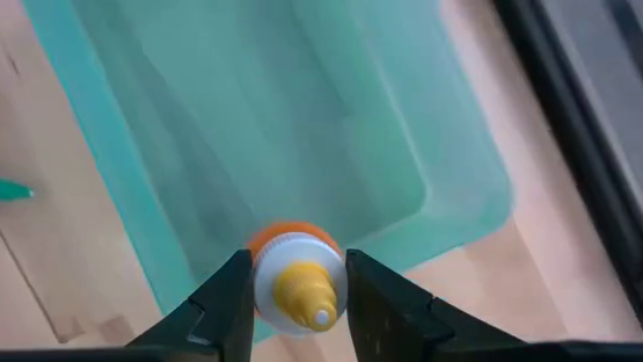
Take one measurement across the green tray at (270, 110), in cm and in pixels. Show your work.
Actual span ≈ 25.1 cm
Edges: (96, 156), (470, 89)
Span in pixels = √((470 − 96)² + (156 − 89)²) = 380 px
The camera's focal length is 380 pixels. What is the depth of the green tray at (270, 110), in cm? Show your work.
Distance from the camera = focal length × actual span ÷ span in pixels = 380 × 25.1 ÷ 380 = 25.1 cm
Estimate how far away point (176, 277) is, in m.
0.24
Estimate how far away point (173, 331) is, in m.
0.06
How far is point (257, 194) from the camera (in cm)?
24.4
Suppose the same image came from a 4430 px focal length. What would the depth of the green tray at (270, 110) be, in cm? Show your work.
Distance from the camera = focal length × actual span ÷ span in pixels = 4430 × 25.1 ÷ 380 = 292.6 cm
